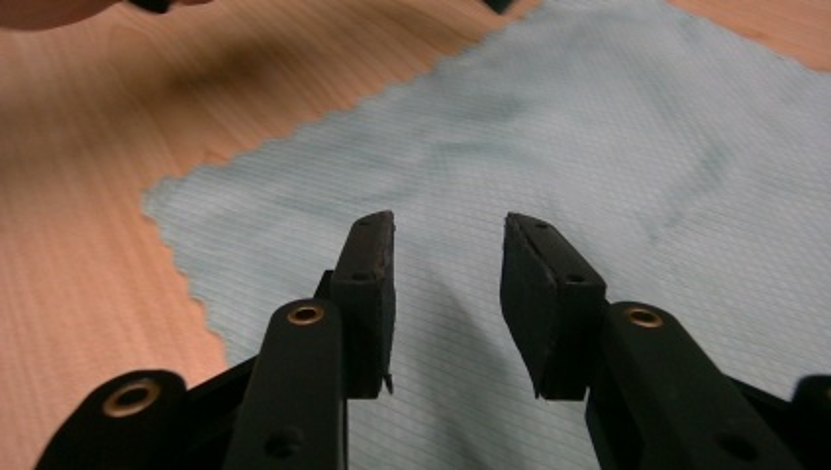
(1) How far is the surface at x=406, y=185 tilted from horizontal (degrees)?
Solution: 0
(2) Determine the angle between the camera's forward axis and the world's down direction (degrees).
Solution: 33
